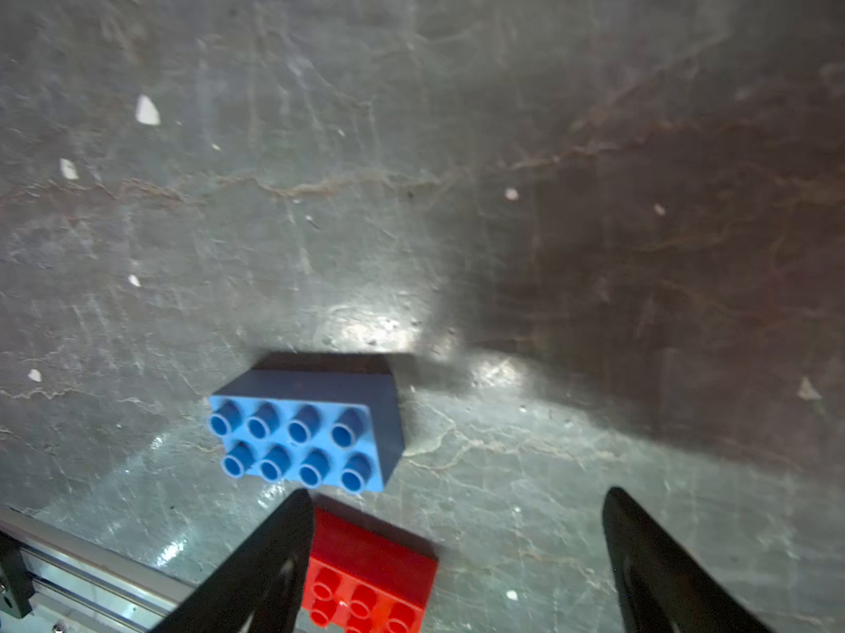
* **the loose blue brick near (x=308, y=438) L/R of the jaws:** Left.
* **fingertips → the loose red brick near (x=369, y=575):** 7.5 cm.
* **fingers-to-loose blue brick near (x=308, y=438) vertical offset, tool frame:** Up 0.3 cm.
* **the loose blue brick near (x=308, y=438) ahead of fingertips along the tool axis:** 2.1 cm.
